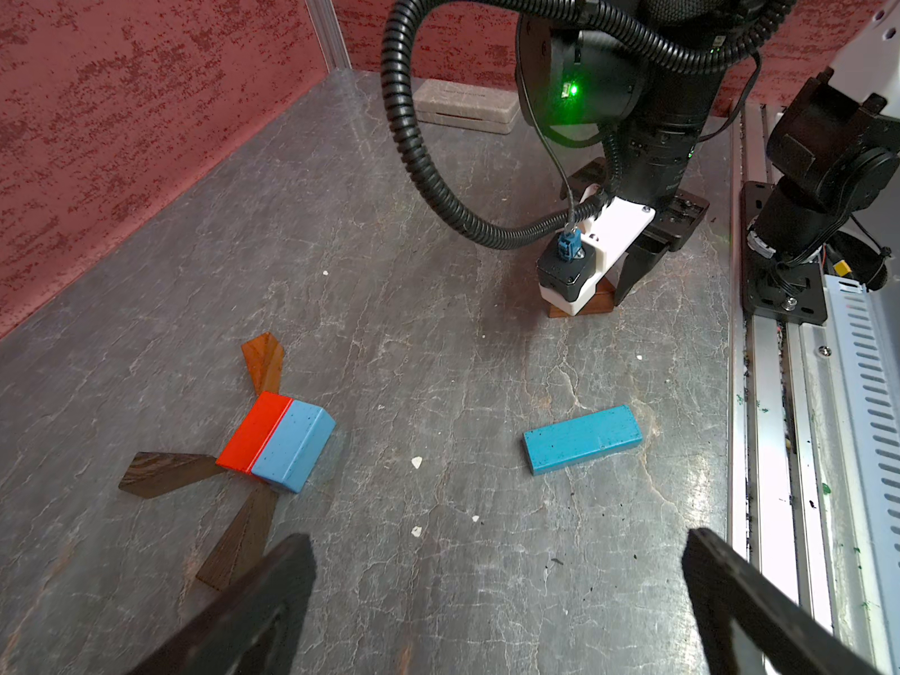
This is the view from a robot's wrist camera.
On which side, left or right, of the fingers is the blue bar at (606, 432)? Right
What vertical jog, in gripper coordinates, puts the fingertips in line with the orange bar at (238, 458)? Down: 11.8 centimetres
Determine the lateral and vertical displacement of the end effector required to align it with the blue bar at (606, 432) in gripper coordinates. Right: 8.4 centimetres and down: 11.2 centimetres
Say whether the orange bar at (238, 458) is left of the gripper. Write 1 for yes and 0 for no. 1
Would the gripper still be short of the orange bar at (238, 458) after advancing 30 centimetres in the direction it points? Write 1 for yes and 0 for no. 0
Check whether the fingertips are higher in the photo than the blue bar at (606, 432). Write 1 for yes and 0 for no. 0
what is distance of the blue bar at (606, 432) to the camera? Approximately 30.0 centimetres
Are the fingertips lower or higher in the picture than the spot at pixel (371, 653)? Higher
